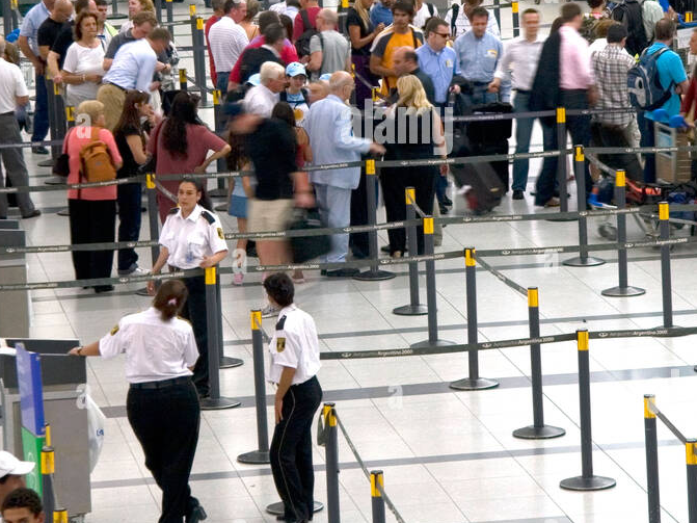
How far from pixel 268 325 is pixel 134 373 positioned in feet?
12.0

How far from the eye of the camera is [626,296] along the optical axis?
1325cm

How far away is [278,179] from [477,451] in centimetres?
328

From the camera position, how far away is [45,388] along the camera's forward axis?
9.49m

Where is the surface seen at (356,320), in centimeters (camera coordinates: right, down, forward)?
(6, 41, 1296)

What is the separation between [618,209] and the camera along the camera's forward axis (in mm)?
12961

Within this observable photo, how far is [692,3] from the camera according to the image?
2216 cm

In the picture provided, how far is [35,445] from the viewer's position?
847cm

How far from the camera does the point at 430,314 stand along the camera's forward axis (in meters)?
12.3

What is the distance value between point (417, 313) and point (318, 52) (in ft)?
9.57

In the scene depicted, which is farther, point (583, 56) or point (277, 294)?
point (583, 56)

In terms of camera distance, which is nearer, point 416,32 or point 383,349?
point 383,349

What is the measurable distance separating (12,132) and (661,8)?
650 centimetres

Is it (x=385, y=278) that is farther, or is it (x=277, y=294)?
(x=385, y=278)

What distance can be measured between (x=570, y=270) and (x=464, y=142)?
83.7 inches

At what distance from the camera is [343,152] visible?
1380 cm

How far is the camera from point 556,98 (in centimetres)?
1542

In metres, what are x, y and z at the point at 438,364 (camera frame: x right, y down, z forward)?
(0.59, 0.67, 12.24)

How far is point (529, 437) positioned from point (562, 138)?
15.8ft

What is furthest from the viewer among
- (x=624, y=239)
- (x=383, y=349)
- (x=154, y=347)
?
(x=624, y=239)

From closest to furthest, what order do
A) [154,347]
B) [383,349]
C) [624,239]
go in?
[154,347] < [383,349] < [624,239]

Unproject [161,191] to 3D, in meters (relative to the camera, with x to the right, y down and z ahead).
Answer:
(-1.35, -0.50, 13.55)

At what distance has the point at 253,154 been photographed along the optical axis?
43.0ft
